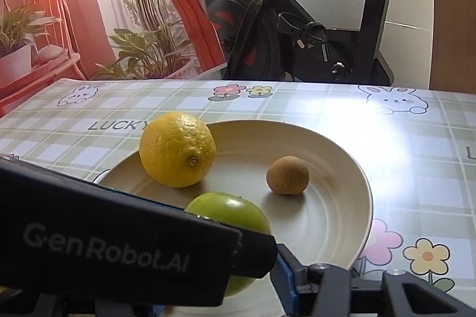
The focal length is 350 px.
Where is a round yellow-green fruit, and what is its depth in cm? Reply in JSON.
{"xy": [177, 151], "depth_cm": 22.8}
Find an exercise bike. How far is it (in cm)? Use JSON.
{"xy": [270, 38], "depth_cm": 109.9}
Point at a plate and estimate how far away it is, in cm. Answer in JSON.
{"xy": [326, 224], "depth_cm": 20.3}
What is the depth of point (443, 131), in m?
0.27
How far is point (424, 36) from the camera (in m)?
0.92
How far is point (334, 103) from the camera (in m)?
0.34
